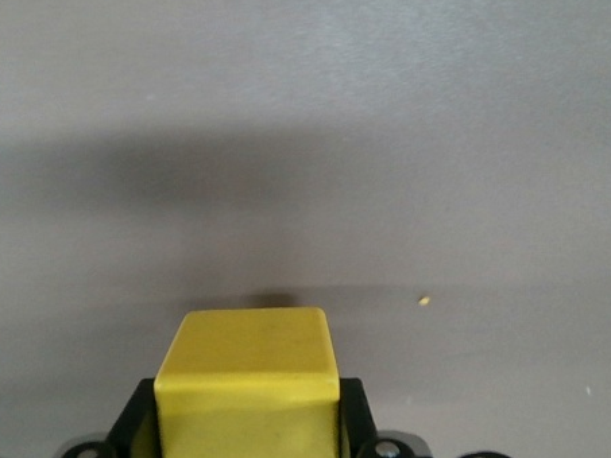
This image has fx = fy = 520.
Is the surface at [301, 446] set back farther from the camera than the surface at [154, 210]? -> No.
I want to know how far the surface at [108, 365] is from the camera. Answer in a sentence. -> The distance from the camera to the surface at [108, 365] is 21.2 centimeters.
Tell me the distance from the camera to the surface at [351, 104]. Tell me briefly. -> The camera depth at the surface at [351, 104] is 19.1 centimeters.
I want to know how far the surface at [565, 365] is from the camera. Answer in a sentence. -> As far as I can tell, the surface at [565, 365] is 21.9 centimeters from the camera.
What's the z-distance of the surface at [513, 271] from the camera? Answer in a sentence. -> Measured from the camera, the surface at [513, 271] is 20.9 centimeters away.
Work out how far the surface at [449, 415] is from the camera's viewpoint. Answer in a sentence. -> The surface at [449, 415] has a depth from the camera of 22.3 centimeters.
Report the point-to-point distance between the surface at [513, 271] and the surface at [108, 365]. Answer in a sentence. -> Measured in 3D, the distance from the surface at [513, 271] to the surface at [108, 365] is 16.7 centimeters.
